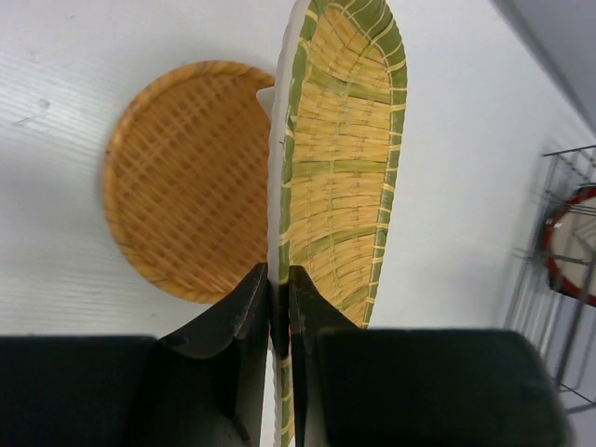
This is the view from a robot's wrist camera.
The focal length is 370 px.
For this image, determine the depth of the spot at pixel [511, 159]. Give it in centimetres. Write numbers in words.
fifty-two centimetres
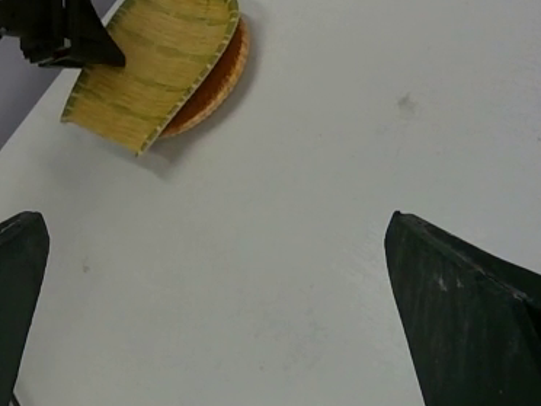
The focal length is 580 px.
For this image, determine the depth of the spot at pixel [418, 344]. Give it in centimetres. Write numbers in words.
thirteen centimetres
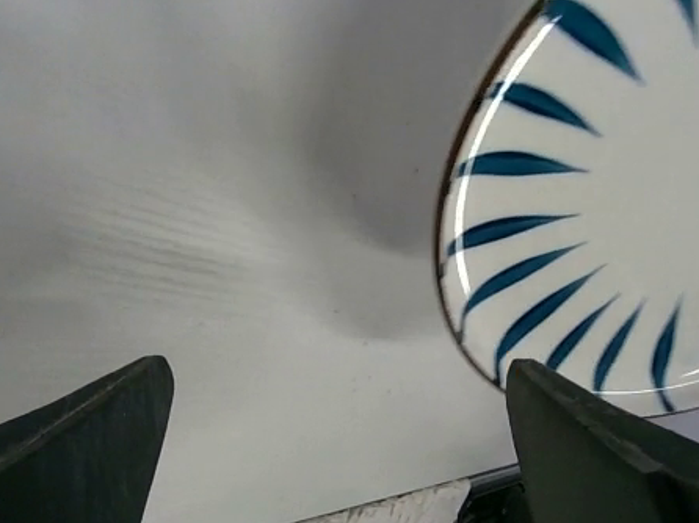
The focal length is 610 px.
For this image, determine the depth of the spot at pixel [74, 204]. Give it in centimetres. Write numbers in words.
seventeen centimetres
